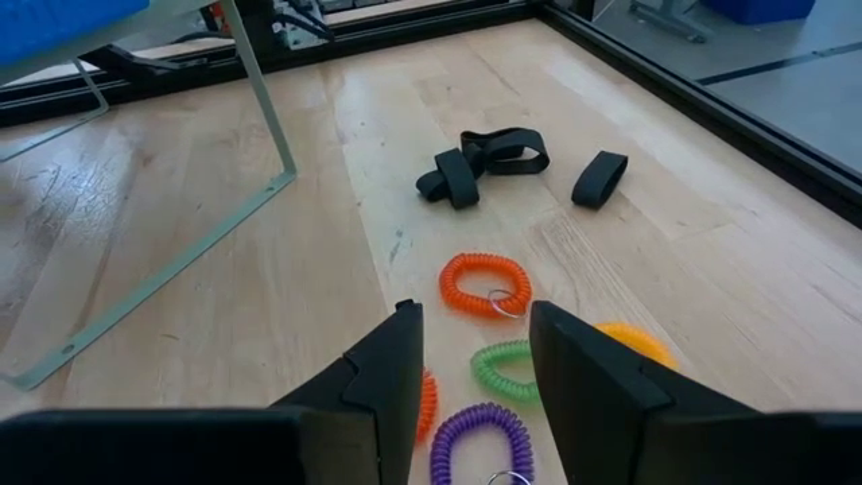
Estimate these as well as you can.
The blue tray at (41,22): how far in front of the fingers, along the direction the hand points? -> That'd be 11.3 cm.
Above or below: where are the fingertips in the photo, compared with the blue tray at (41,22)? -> In the photo, the fingertips are below the blue tray at (41,22).
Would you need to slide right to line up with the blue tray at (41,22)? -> no
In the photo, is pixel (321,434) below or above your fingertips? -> Pixel (321,434) appears below the fingertips in the photo.
